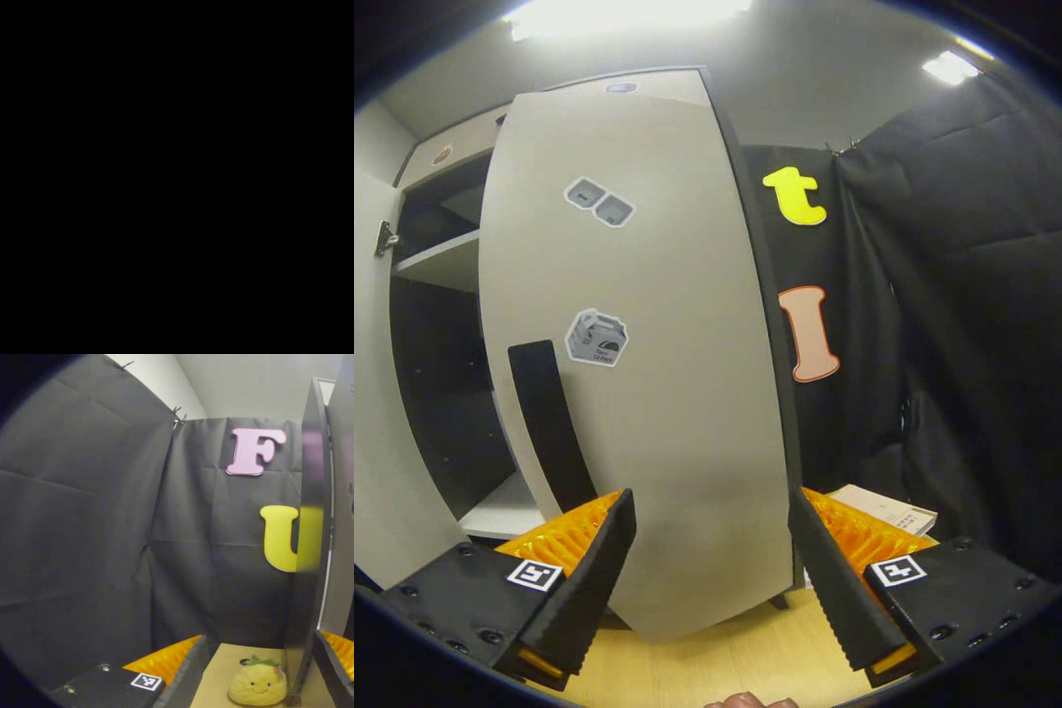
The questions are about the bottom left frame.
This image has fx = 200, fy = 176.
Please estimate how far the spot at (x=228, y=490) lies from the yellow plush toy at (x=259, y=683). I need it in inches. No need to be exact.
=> 37in
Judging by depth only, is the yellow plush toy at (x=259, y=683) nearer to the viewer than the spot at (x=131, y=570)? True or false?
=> True
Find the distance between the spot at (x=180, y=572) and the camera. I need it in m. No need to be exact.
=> 0.99m
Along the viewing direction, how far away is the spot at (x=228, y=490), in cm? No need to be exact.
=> 97cm
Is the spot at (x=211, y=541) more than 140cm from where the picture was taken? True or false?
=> False
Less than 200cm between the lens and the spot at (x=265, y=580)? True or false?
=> True
